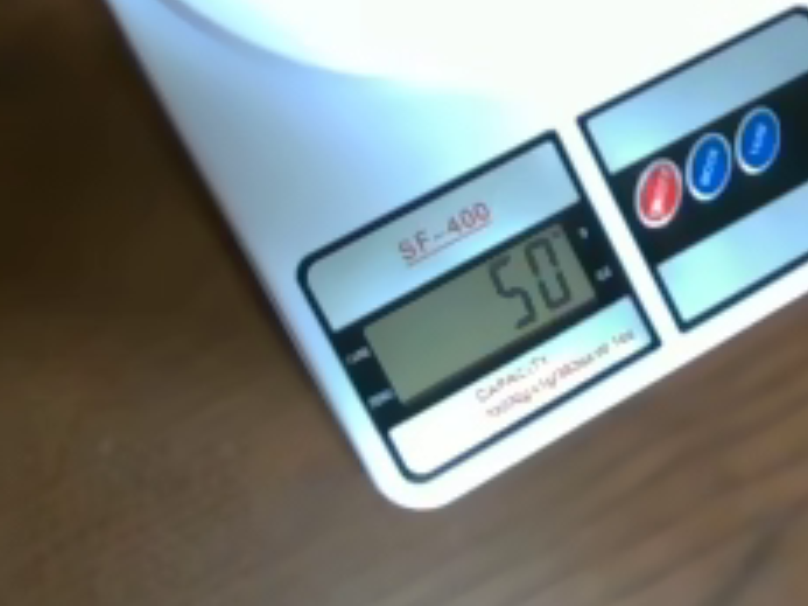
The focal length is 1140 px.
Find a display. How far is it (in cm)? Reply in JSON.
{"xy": [522, 288], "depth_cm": 25.5}
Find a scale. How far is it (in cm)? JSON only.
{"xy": [536, 145], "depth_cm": 25.5}
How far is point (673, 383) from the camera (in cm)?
28.0
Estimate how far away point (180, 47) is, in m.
0.240
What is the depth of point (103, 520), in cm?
25.0
